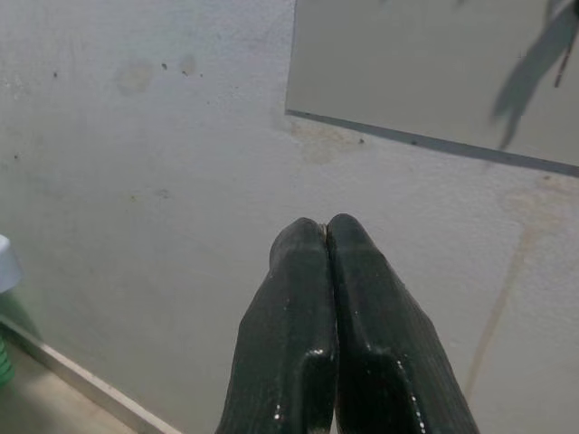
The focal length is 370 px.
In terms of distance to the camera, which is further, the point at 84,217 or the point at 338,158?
the point at 84,217

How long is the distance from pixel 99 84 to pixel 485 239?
0.55 m

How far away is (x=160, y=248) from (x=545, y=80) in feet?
1.80

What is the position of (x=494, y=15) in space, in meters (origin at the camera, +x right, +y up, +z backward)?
(0.163, 0.154, -0.292)

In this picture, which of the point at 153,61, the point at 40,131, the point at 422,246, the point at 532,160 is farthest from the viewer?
the point at 40,131

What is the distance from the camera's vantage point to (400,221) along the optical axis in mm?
392

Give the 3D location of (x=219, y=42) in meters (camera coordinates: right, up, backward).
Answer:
(-0.078, 0.193, -0.425)

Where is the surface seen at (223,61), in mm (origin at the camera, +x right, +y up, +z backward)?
(-74, 174, -431)

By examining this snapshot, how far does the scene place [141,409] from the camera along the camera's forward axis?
33.85 inches

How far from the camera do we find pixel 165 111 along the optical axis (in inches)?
19.82

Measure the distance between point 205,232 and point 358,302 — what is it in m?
0.50

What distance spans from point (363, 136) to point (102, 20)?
0.40 m

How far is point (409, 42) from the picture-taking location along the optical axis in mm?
327

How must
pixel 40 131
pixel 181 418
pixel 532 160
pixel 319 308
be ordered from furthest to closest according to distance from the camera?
pixel 181 418 → pixel 40 131 → pixel 532 160 → pixel 319 308

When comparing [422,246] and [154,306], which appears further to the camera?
[154,306]

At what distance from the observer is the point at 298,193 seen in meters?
0.44

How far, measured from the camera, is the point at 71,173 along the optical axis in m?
0.66

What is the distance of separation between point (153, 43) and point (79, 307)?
0.63m

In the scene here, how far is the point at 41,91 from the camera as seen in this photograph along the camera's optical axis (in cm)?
62.7

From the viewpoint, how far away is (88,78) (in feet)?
1.83

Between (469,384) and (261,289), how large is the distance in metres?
0.44

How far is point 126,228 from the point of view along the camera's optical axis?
63.9 cm

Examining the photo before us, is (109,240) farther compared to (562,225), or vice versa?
(109,240)
